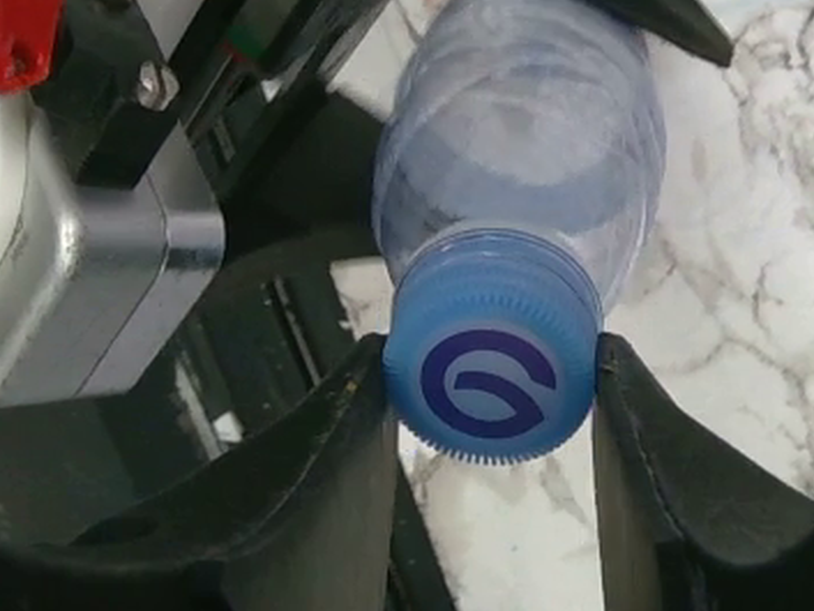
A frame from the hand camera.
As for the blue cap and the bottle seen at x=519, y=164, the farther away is the bottle.
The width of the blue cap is 2.9 centimeters.
